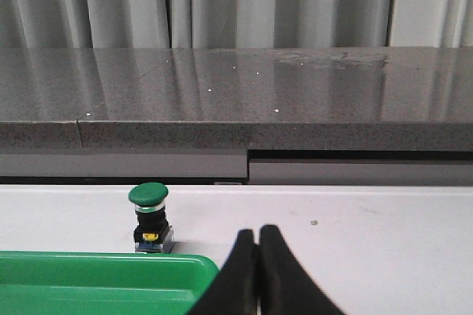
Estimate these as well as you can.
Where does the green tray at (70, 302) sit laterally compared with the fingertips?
171 millimetres to the left.
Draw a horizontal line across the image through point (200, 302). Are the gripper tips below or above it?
Above.
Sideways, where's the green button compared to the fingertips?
109 millimetres to the left.
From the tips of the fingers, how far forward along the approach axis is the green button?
251 millimetres.
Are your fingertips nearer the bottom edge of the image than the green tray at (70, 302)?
No.
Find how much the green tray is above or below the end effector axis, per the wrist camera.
185 millimetres down.
